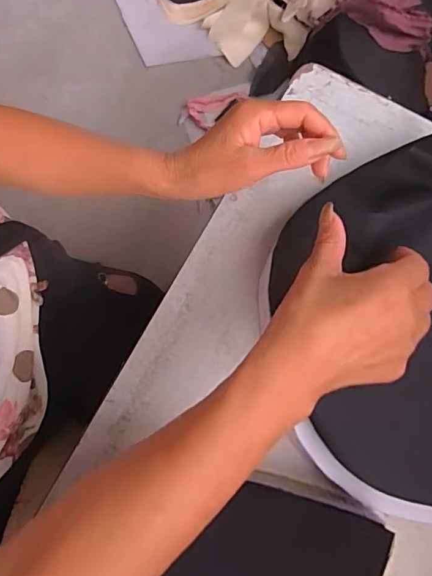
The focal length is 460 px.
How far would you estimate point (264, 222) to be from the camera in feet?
1.361

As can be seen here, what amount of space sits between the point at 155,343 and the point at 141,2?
30.61 inches

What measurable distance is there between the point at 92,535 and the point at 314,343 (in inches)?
6.01

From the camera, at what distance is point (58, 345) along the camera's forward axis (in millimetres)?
711

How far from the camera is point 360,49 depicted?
2.746ft

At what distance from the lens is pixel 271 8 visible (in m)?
0.822

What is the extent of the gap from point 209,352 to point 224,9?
74.6cm

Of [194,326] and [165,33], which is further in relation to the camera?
[165,33]

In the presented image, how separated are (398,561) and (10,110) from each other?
1.504 feet

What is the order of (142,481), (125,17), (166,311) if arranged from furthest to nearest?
(125,17) > (166,311) > (142,481)

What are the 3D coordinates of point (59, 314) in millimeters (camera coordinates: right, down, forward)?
(-250, 36, 725)

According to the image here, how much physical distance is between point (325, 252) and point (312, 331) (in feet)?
0.203

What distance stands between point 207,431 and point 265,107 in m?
0.206

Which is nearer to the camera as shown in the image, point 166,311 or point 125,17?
point 166,311

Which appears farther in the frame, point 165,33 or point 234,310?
point 165,33

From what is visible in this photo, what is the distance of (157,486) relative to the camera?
10.43 inches

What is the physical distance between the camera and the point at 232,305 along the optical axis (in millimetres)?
411

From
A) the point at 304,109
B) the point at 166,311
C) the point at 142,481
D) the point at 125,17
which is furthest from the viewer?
the point at 125,17

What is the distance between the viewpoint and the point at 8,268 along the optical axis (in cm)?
44.5

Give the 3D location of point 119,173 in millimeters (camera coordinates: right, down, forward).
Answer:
(-74, -88, 334)

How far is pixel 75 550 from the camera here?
0.254m

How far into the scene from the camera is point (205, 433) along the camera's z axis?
27.2 cm

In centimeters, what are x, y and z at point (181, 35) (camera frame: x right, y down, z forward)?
(-7.1, -51.7, 85.5)
